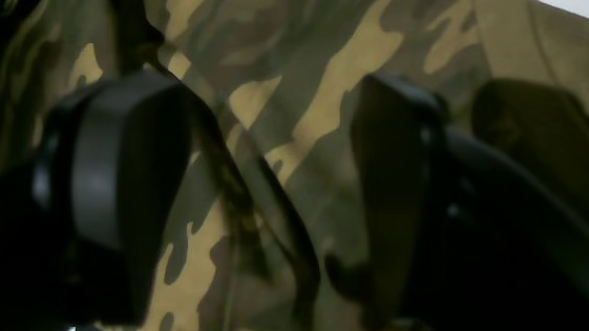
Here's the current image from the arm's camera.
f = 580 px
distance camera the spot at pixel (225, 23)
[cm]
It's 26.3cm away.
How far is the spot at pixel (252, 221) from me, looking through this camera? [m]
0.245m, roughly.
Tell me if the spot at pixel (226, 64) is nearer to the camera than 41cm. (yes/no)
yes
